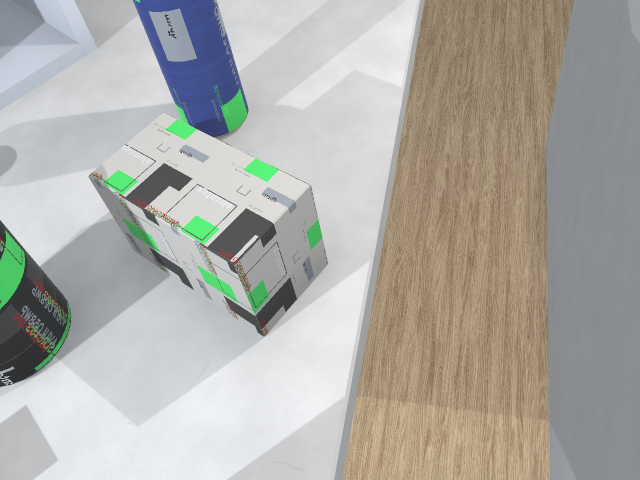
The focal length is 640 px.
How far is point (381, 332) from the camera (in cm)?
139.8
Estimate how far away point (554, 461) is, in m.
1.135
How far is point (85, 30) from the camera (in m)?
0.581
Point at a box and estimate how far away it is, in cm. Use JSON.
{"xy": [215, 219], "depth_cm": 34.7}
